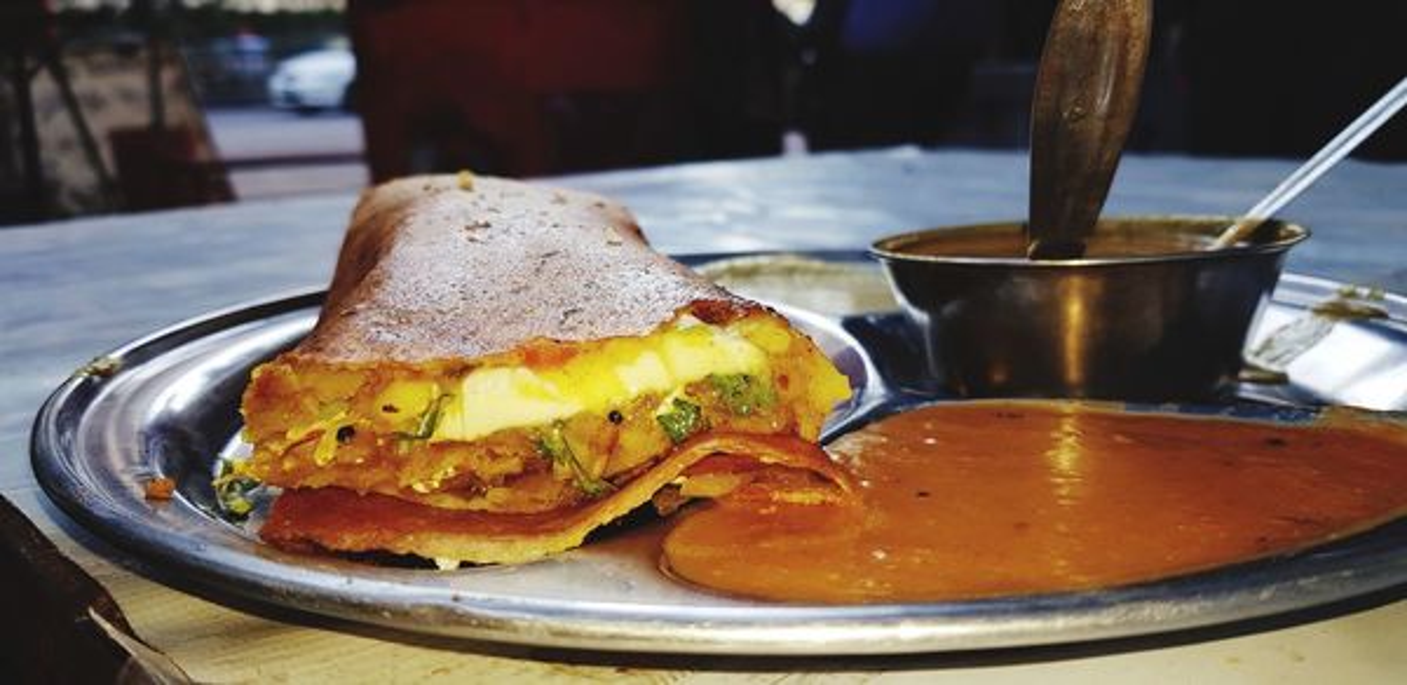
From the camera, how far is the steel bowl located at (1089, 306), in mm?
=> about 332 millimetres
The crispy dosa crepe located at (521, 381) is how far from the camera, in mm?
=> about 281 millimetres
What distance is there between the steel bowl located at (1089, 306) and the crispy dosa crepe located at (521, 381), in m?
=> about 0.114 metres
